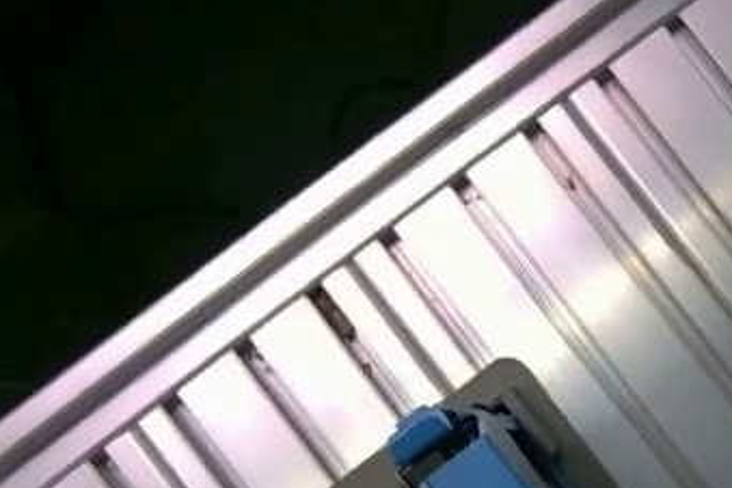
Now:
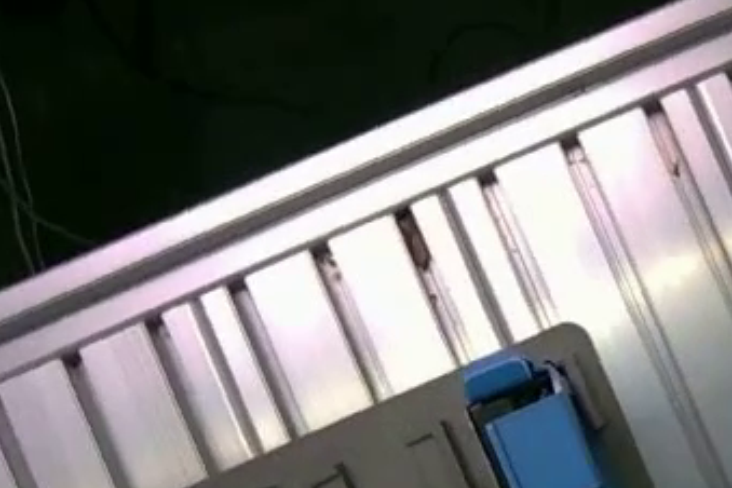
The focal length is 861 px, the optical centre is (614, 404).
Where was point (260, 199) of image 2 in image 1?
[174, 312]
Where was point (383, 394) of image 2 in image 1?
[340, 472]
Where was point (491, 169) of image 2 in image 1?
[391, 228]
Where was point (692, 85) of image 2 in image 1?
[565, 98]
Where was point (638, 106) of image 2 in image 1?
[518, 132]
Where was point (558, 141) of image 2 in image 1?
[449, 184]
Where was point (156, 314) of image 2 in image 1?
[99, 449]
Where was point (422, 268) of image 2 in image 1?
[348, 340]
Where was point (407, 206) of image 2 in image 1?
[318, 283]
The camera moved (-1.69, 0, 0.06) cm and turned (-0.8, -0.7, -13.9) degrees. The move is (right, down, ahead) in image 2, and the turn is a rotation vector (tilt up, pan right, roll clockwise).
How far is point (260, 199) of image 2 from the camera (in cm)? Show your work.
Same point in image 1: (174, 312)
Lens distortion: small
With the camera's turn undone = (174, 312) rotated by (0.8, 0.7, 13.9) degrees = (222, 199)
Shift in x = 222 - 260 = -38 px
Pixels from centre = 222 - 614 = -392 px
Depth = (focal length * move right - pixels from centre * move ahead) / shift = (861 * (-1.69) - (-392) * 0.06) / (-38) = (-1455.09 - (-23.52)) / (-38) = -1431.57 / (-38) = 37.7 cm
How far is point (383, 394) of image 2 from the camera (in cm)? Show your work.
Same point in image 1: (340, 472)
Lens distortion: small
With the camera's turn undone = (340, 472) rotated by (0.8, 0.7, 13.9) degrees = (345, 394)
Shift in x = 345 - 383 = -38 px
Pixels from centre = 345 - 614 = -269 px
Depth = (focal length * move right - pixels from centre * move ahead) / shift = (861 * (-1.69) - (-269) * 0.06) / (-38) = (-1455.09 - (-16.14)) / (-38) = -1438.95 / (-38) = 37.9 cm
